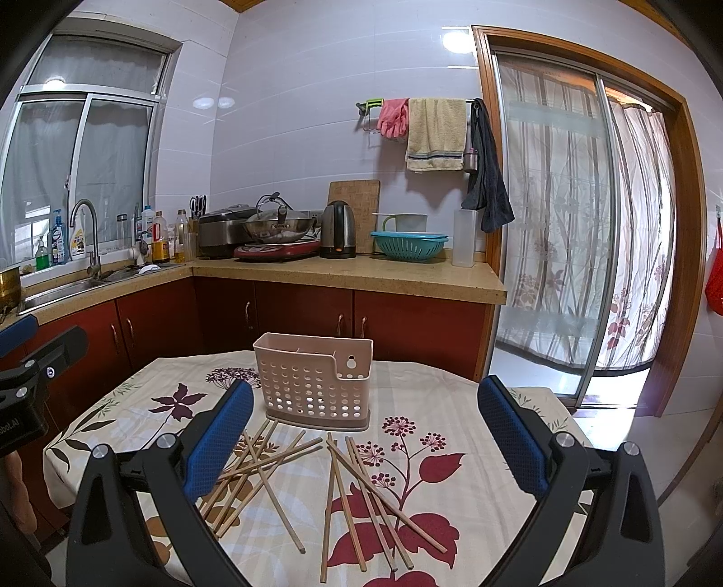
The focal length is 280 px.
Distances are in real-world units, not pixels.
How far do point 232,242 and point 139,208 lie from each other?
701 mm

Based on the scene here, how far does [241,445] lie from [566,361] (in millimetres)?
1619

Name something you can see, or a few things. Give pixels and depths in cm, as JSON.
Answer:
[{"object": "perforated holder", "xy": [316, 389], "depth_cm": 40.8}, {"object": "tabletop", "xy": [452, 384], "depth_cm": 57.1}, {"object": "chopsticks", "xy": [364, 491], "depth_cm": 30.3}]

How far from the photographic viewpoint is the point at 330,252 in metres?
1.067

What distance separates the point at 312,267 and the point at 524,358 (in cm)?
125.0

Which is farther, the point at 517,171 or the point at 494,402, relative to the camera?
the point at 517,171

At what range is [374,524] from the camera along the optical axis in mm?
251

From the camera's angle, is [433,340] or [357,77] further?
[357,77]

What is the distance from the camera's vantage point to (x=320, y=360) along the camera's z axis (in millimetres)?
390

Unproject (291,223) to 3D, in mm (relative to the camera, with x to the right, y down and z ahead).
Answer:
(-288, -319, 1032)

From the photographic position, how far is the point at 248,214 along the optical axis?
1169mm

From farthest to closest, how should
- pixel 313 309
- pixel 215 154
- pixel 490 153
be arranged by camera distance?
pixel 215 154 → pixel 490 153 → pixel 313 309

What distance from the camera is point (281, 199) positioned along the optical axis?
1335 millimetres

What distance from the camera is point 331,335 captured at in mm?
834

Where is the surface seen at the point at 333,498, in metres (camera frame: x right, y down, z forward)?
(-0.040, 0.251, 0.293)

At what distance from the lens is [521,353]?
136.3 cm

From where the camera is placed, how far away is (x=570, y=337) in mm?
1223

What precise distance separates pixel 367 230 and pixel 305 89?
93.2 centimetres
